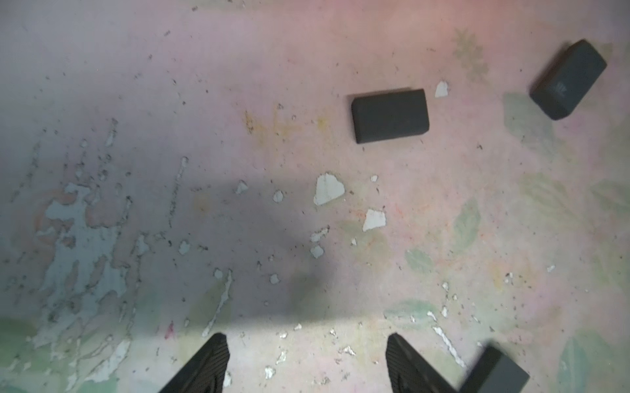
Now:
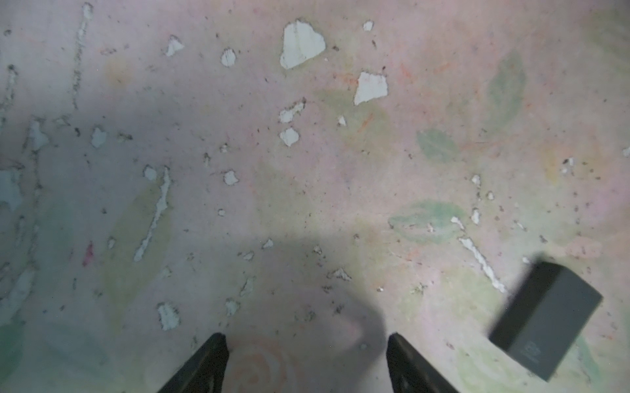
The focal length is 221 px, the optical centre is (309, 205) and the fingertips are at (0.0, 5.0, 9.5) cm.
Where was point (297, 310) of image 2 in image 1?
[316, 376]
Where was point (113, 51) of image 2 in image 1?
[199, 189]
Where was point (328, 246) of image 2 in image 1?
[340, 329]
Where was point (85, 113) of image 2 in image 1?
[177, 231]
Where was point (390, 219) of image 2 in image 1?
[384, 312]
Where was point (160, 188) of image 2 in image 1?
[224, 285]
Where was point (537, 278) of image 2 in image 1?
[486, 359]
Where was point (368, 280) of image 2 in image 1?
[367, 355]
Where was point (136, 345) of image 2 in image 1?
out of view
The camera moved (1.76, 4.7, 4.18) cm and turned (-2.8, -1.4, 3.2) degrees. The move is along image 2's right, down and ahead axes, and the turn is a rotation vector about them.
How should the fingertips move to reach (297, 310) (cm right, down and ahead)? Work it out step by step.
In image 1: (316, 376)
Lens distortion: small, but non-square pixels can throw off triangulation
Depth by eye ≈ 9.7 cm
Right of the camera ≈ -0.5 cm
Down from the camera ≈ 4.3 cm
From the fingertips = (right, down, depth) - fingertips = (-0.5, 4.3, 9.7) - (0.0, 5.0, 9.5) = (-0.5, -0.7, 0.2) cm
Between the fingers? yes
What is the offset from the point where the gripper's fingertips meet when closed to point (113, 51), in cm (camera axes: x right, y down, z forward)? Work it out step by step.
In image 1: (199, 189)
Lens distortion: small
Corrected for the turn = (199, 189) rotated by (2.8, 1.4, -3.2) degrees = (204, 184)
Disparity in y = 184 - 51 = 133 px
Pixels from centre = 184 - 205 = -21 px
Depth = (focal length × move down - pixels from centre × move ahead) / disparity = (221 × 4.7 - (-21) × 4.18) / 133 = (1038.7 - (-87.78)) / 133 = 1126.48 / 133 = 8.5 cm
Right of the camera ≈ -7.6 cm
Down from the camera ≈ -5.6 cm
From the fingertips = (right, down, depth) - fingertips = (-7.6, -5.6, 8.5) - (0.0, 5.0, 9.5) = (-7.6, -10.6, -1.0) cm
Between the fingers? no
